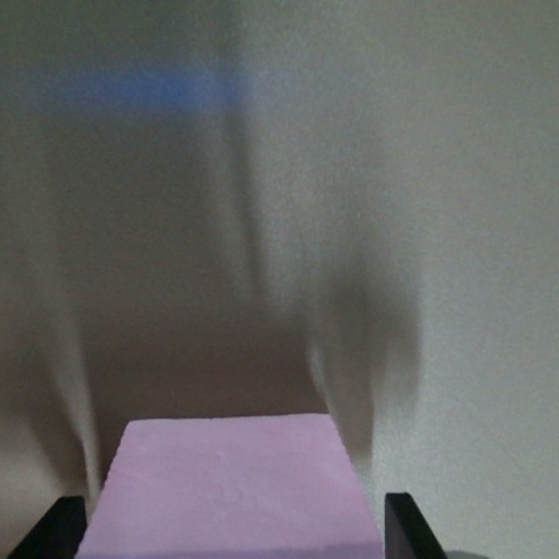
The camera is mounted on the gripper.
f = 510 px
Q: Determine how far the end effector tips are from the pale pink block at (231,522). Roughly is fine.
A: Roughly 5 cm.
